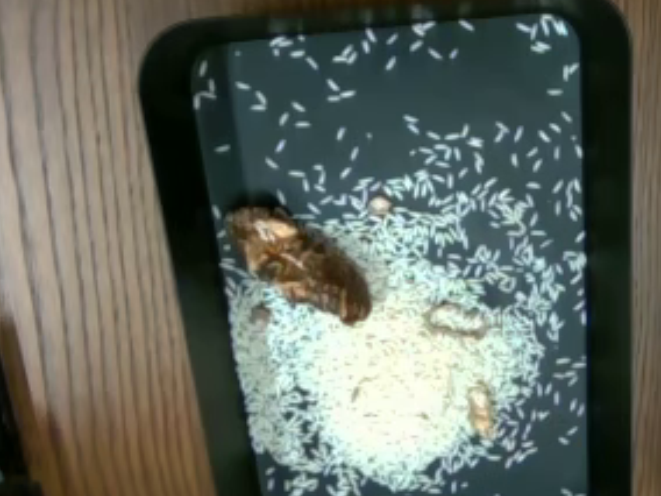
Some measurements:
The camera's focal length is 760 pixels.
What is the distance between the camera and the surface at (313, 441), in centimetres? Number only.
Answer: 37.3
depth of the surface at (180, 1)
Use centimetres. Number only.
Answer: 31.8
How far is the surface at (80, 438) from where the picture was taken, in centimetres? Number only.
Answer: 38.4
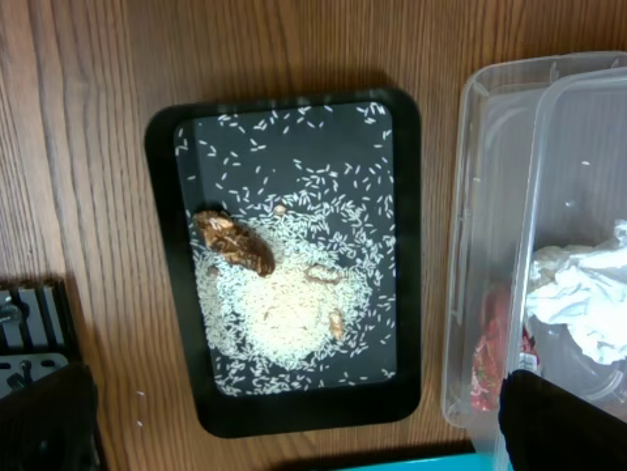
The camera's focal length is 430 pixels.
What is the distance between the camera and the surface at (291, 34), in centimetres? Number only.
Answer: 30.1
depth of the surface at (410, 18)
Use centimetres. Number only.
Answer: 30.4
How far is the surface at (399, 128) from where the picture was taken, in centimetres? Number only.
Answer: 32.2
